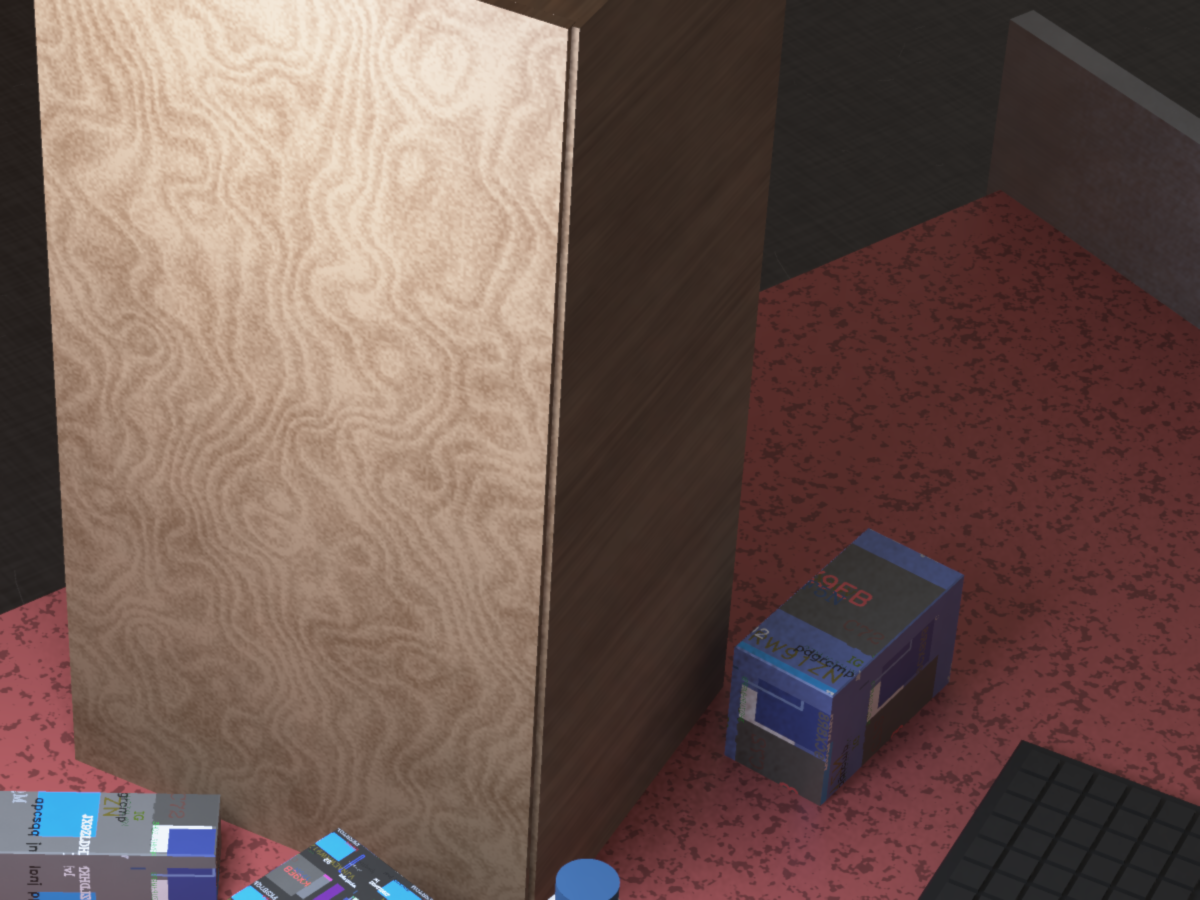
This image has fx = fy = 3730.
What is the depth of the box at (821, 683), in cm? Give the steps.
Physical span ≈ 15.1 cm
Edges: (740, 762), (944, 566)
Apparent span = √((944 − 740)² + (762 − 566)²) = 283 px
Depth = focal length × physical span ÷ apparent span = 3730 × 15.1 ÷ 283 = 199.0 cm
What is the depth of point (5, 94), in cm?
355.9
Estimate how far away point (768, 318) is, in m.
2.293
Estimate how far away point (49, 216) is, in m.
1.741
